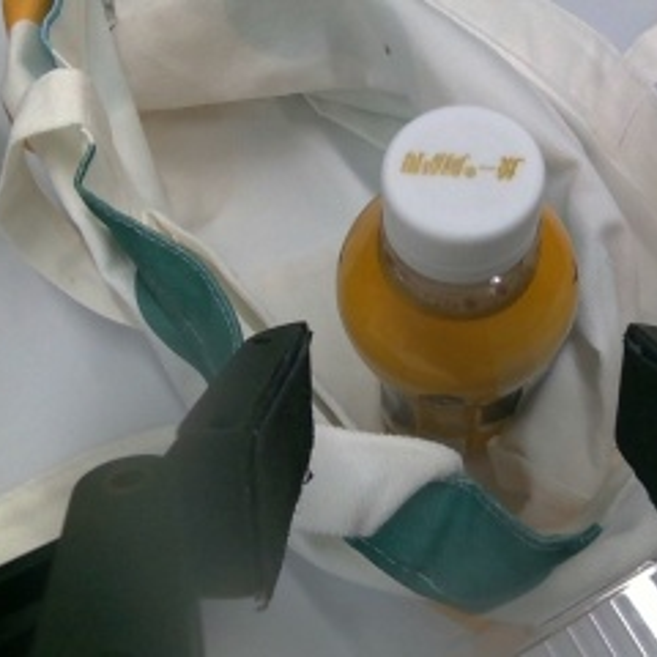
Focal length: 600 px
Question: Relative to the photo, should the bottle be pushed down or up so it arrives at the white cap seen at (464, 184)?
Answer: up

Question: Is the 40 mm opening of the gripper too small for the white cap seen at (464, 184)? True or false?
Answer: False

